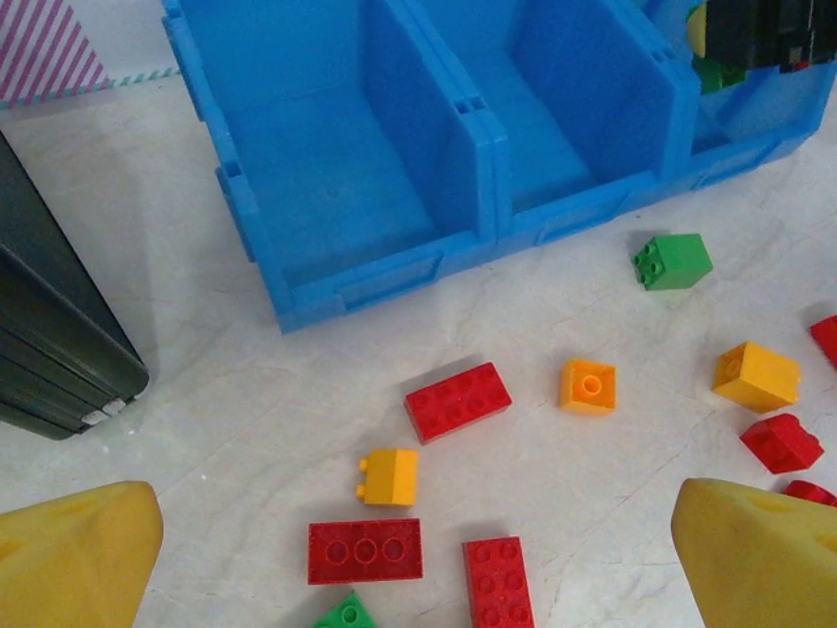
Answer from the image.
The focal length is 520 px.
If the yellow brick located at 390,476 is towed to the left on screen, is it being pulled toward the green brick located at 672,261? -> No
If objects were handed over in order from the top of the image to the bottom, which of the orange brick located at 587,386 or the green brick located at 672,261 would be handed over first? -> The green brick
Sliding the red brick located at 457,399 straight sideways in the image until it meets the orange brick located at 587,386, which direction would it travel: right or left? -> Right
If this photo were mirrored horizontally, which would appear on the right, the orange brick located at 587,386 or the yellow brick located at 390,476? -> The yellow brick
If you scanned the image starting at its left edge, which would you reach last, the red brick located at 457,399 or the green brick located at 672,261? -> The green brick
